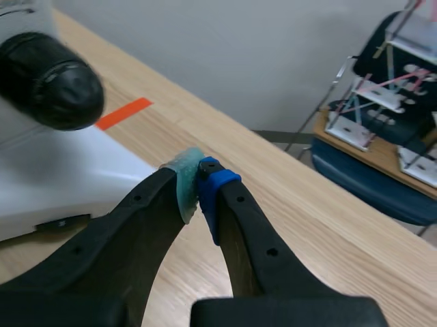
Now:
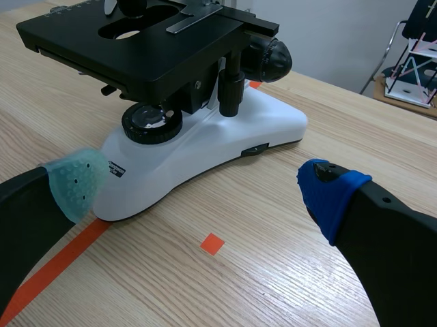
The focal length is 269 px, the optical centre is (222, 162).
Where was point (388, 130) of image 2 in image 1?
[287, 201]
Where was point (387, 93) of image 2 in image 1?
[327, 129]
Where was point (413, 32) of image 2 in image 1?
[362, 69]
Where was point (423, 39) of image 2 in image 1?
[369, 79]
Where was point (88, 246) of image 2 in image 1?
out of view
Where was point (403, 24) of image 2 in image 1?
[354, 60]
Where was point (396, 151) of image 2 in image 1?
[286, 236]
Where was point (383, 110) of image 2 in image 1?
[290, 169]
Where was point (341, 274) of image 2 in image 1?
out of view
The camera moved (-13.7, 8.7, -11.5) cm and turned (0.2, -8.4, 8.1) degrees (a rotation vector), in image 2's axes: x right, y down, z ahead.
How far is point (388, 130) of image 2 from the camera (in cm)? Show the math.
Same point in image 1: (287, 201)
Lens distortion: small
With the camera's turn undone = (287, 201) rotated by (-0.2, 8.4, -8.1) degrees = (336, 191)
Parallax in y = 191 - 130 = 61 px
Pixels from centre = 191 - 162 = 29 px
Depth = (focal length * move down - pixels from centre * move ahead) / parallax = (269 * 8.7 - 29 * (-11.5)) / 61 = (2340.3 - (-333.5)) / 61 = 2673.8 / 61 = 43.8 cm
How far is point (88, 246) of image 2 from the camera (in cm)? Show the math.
Same point in image 1: out of view, so can't triangulate
Estimated depth ~ 27.8 cm
